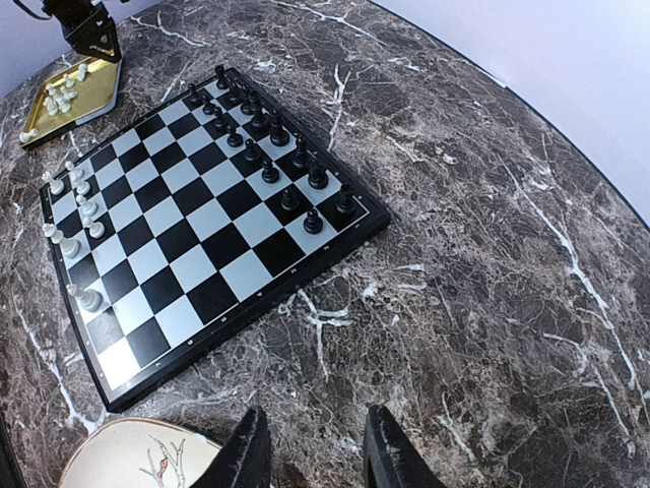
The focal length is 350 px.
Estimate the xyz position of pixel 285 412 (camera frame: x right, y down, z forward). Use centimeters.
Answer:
(-2.2, 12.2, 23.5)

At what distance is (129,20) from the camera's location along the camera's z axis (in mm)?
530

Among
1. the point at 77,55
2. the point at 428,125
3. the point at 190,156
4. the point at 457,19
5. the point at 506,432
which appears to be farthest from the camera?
the point at 77,55

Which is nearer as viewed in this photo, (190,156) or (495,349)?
(495,349)

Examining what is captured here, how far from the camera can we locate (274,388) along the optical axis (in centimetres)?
24.3

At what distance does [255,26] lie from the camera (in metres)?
0.464

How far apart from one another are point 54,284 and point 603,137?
65.3cm

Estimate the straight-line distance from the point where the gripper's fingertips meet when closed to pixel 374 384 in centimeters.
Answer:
16.3

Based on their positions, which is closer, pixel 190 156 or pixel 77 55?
pixel 190 156

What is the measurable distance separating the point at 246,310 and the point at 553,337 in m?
0.260

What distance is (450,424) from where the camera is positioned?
0.736 feet

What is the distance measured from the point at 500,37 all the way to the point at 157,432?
57.6 cm

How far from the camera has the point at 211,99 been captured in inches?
14.25

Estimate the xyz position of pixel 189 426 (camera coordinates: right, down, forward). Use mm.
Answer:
(-97, 138, 230)

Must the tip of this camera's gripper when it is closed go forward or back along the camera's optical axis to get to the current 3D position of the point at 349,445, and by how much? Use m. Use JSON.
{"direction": "forward", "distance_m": 0.129}

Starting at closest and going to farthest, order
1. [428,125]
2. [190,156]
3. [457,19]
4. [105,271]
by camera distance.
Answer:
[105,271] → [190,156] → [428,125] → [457,19]

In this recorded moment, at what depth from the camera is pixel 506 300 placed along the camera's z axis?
0.265 meters

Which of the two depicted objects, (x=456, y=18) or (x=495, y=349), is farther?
(x=456, y=18)

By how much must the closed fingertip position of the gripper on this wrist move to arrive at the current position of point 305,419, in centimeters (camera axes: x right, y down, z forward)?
(-0.8, 7.5, 13.9)

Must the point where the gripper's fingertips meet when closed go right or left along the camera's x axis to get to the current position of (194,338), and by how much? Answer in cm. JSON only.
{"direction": "left", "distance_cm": 9.2}

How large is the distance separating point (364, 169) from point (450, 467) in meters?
0.271

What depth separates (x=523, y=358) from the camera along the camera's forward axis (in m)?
0.242

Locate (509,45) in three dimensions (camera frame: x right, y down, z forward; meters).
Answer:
(0.260, -0.268, 0.365)

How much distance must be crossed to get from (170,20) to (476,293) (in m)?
0.643

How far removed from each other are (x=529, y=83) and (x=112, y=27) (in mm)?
577

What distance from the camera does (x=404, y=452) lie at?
67 mm

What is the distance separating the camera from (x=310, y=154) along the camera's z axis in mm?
298
